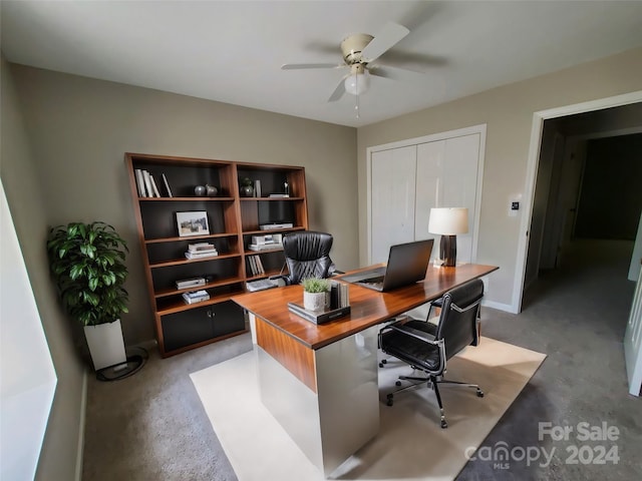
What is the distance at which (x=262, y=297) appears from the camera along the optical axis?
175 cm

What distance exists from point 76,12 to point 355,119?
303cm

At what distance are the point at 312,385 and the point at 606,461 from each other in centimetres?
160

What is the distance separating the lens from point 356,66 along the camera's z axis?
6.24ft

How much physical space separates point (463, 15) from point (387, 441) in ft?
8.64

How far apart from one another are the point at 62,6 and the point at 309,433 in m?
2.66

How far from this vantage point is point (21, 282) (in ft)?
4.69

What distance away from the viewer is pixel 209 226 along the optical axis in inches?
115

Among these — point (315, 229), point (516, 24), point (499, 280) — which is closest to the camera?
point (516, 24)

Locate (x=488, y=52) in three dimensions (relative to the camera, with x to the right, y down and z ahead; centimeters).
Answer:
(135, -152, 213)

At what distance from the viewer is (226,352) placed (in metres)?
2.52

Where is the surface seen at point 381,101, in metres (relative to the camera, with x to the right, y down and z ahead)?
(0.72, -1.65, 3.13)

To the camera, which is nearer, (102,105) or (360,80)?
(360,80)

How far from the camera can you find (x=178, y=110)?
8.78ft

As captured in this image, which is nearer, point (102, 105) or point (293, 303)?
point (293, 303)

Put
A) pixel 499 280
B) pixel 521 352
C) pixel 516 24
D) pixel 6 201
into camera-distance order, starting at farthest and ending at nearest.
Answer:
pixel 499 280
pixel 521 352
pixel 516 24
pixel 6 201

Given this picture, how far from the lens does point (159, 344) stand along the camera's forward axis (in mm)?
2438

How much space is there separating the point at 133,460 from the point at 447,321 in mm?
1905

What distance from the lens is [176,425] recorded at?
5.56 feet

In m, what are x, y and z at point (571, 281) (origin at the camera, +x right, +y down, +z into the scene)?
(3.82, 0.62, 4.02)

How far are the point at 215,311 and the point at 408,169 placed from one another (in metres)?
3.09

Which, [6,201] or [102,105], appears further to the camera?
[102,105]

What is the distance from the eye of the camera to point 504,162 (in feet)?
9.64
